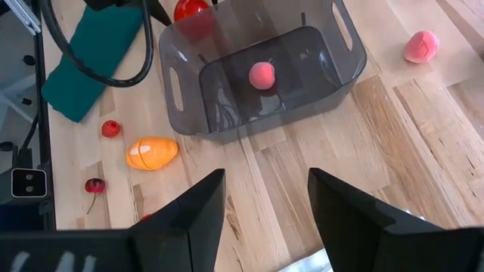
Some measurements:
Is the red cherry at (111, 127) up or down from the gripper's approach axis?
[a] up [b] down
[b] down
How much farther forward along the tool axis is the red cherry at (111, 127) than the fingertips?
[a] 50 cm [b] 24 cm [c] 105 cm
[b] 24 cm
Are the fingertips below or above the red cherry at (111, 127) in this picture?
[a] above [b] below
[b] below
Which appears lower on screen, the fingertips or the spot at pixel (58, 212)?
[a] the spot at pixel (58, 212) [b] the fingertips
[a] the spot at pixel (58, 212)
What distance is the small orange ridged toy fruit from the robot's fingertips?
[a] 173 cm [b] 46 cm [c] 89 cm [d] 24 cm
[d] 24 cm
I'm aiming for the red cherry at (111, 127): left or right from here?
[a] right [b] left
[b] left
